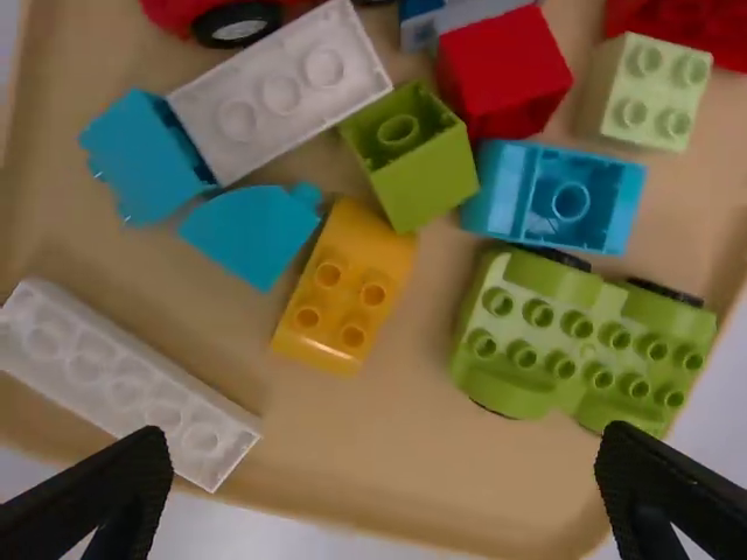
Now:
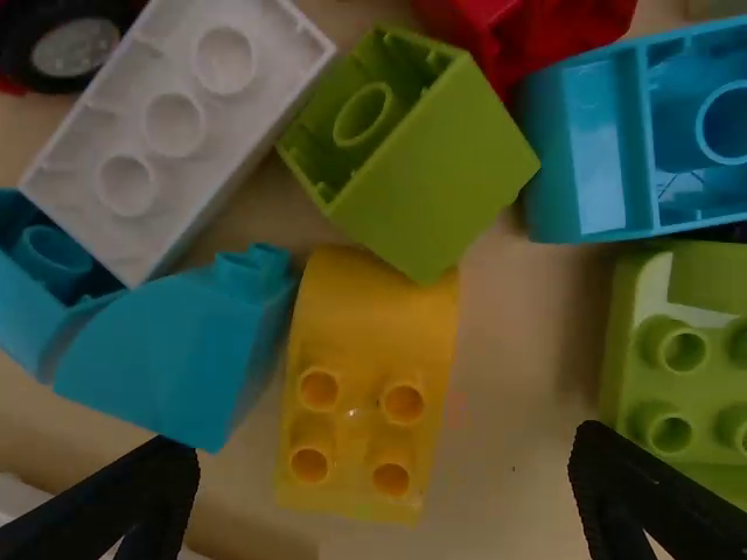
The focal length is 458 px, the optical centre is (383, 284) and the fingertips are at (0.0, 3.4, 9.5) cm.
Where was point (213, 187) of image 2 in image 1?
[296, 141]
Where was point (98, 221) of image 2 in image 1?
[211, 136]
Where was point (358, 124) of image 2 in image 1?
[394, 134]
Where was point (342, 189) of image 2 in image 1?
[382, 167]
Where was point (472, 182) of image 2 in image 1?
[443, 186]
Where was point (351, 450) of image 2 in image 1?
[334, 316]
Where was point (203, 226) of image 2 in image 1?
[273, 160]
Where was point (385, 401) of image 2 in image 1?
[364, 291]
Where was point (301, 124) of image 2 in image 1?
[358, 121]
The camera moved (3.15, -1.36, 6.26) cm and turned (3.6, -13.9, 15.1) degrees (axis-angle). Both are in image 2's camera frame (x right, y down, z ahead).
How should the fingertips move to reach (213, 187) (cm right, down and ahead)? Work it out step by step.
Match in image 1: (296, 141)
Lens distortion: small
Without the rotation = (296, 141) rotated by (-3.6, 13.9, -15.1) degrees = (378, 187)
Disparity in x = 378 - 213 = 165 px
Pixels from centre = 378 - 383 = -5 px
Depth = (focal length * move right - pixels from centre * move ahead) / disparity = (458 * 3.15 - (-5) * 6.26) / 165 = (1442.7 - (-31.3)) / 165 = 1474 / 165 = 8.9 cm
Right of the camera = (x - centre x) * depth / focal length = (213 - 383) * 8.9 / 458 = -3.3 cm
Down from the camera = (y - centre y) * depth / focal length = (187 - 284) * 8.9 / 458 = -1.9 cm
Offset = (right, down, depth) - fingertips = (-3.3, -1.9, 8.9) - (0.0, 3.4, 9.5) = (-3.3, -5.3, -0.6) cm
If I closed now, would that point be between the fingertips? no
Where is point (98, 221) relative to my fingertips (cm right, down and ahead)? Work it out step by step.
Match in image 1: (211, 136)
Lens distortion: small
Without the rotation = (211, 136) rotated by (-3.6, 13.9, -15.1) degrees = (304, 207)
Disparity in x = 304 - 98 = 206 px
Pixels from centre = 304 - 383 = -79 px
Depth = (focal length * move right - pixels from centre * move ahead) / disparity = (458 * 3.15 - (-79) * 6.26) / 206 = (1442.7 - (-494.54)) / 206 = 1937.24 / 206 = 9.4 cm
Right of the camera = (x - centre x) * depth / focal length = (98 - 383) * 9.4 / 458 = -5.8 cm
Down from the camera = (y - centre y) * depth / focal length = (221 - 284) * 9.4 / 458 = -1.3 cm
Offset = (right, down, depth) - fingertips = (-5.8, -1.3, 9.4) - (0.0, 3.4, 9.5) = (-5.8, -4.7, -0.1) cm
If I closed now, would that point be between the fingertips? no
